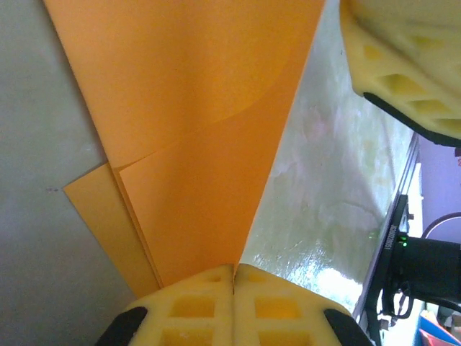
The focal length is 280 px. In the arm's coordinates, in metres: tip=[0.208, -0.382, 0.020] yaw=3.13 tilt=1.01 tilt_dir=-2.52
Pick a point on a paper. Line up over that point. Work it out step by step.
Paper: pixel (94, 194)
Spot straight below the gripper: (225, 259)
Gap right in the picture ≈ -0.044 m
Gap up in the picture ≈ 0.024 m
Picture right, in the arm's axes = (cos(yaw), sin(yaw)) = (cos(3.13), sin(3.13)) = (-1.000, 0.012)
Picture up, in the arm's axes = (-sin(yaw), cos(yaw)) = (-0.012, -1.000)
Move = gap right × picture right + gap up × picture up = -0.044 × (-1.000, 0.012) + 0.024 × (-0.012, -1.000) = (0.044, -0.025) m
Target = tip + move = (0.208, -0.382) + (0.044, -0.025) = (0.252, -0.407) m
Length of the move = √(0.044² + (-0.025)²) = 0.051 m
Lined up before moving (within 0.02 m)? 0.051 ≥ 0.02, so no
